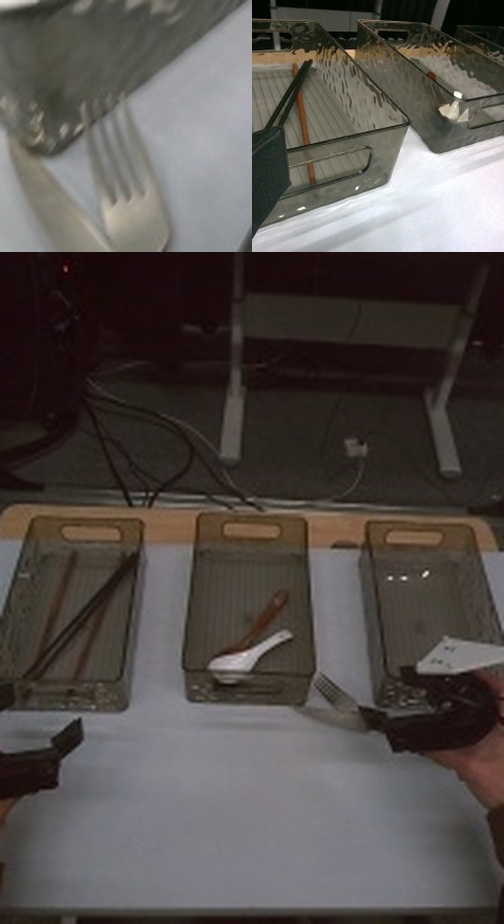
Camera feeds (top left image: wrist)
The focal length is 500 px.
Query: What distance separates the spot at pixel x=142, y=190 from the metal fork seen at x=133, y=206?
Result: ~0.8 centimetres
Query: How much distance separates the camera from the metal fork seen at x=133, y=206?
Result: ~19.7 centimetres
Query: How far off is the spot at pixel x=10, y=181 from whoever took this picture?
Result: ~20.6 centimetres
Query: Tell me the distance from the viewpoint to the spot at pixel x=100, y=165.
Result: ~21.1 centimetres
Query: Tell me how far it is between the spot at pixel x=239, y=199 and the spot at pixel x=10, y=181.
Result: ~9.4 centimetres
